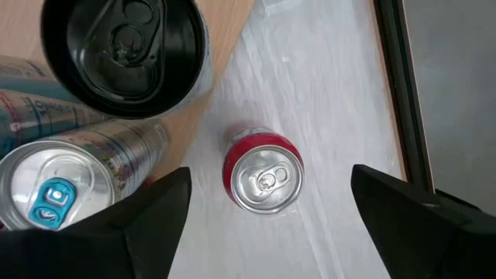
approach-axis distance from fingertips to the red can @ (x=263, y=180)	3 in.
